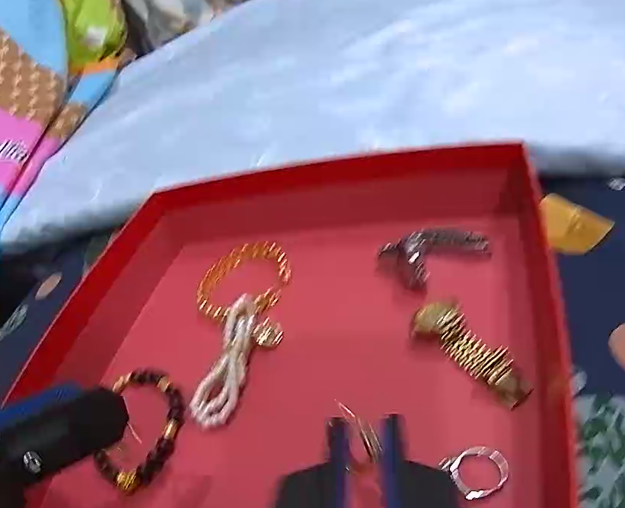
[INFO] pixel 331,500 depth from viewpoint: 0.083 m
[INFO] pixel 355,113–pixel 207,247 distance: 0.148 m
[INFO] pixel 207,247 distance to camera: 0.322 m
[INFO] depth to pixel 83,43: 0.801 m
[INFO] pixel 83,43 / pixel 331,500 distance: 0.980 m
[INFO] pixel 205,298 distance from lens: 0.276 m
